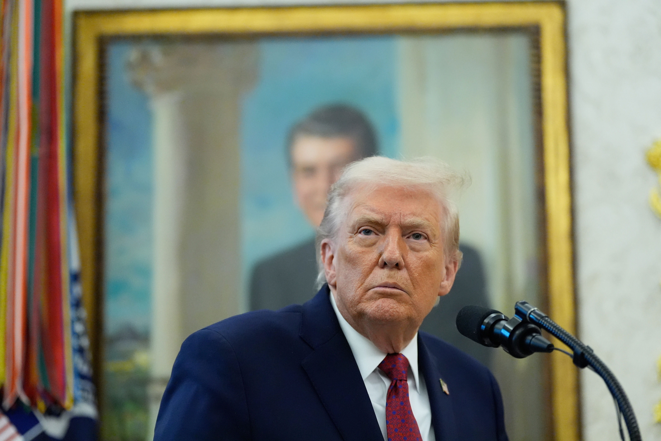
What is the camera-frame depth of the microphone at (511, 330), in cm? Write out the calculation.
Opposite edges: (457, 315), (552, 351)
True size parallel to the image plane ≈ 12.6 cm
Apparent size = √((552 − 457)² + (351 − 315)²) = 102 px
Focal length ≈ 2110 px
Depth = focal length × true size / apparent size = 2110 × 12.6 / 102 = 260.6 cm
